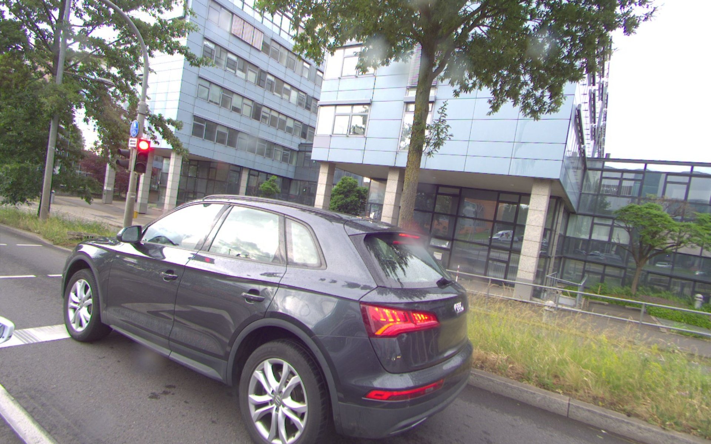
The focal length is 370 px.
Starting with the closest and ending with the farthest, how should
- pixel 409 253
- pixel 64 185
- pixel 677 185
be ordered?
pixel 409 253 → pixel 64 185 → pixel 677 185

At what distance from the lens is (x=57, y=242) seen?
33.3ft

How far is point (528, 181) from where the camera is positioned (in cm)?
1730

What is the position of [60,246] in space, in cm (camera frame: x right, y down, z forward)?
(-804, 39, 992)

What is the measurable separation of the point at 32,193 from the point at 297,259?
15234 mm

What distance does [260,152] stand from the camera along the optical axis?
145 feet

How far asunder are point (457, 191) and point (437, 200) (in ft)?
5.31

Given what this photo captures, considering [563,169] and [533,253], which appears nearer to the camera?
[563,169]

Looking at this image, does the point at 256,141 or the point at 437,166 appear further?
the point at 256,141

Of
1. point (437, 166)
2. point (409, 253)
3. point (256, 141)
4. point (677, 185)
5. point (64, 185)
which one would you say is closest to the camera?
point (409, 253)

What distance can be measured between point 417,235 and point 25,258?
8.88 metres

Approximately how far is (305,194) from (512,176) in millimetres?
33859

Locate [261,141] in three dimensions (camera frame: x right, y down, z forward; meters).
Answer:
(-10.74, -9.86, 41.21)

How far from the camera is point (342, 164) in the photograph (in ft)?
74.5

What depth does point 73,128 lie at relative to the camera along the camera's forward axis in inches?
677

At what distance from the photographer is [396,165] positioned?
19.7 meters

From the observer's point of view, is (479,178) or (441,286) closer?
(441,286)

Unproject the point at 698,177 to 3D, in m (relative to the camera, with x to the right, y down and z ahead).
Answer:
(22.80, -3.51, 24.38)

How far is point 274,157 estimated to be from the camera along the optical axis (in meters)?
41.6

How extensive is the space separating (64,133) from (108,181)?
86.1 feet

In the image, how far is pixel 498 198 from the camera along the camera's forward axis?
2275 cm

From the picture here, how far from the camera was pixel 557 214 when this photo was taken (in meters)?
22.3

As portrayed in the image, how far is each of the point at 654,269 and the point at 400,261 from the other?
3010cm
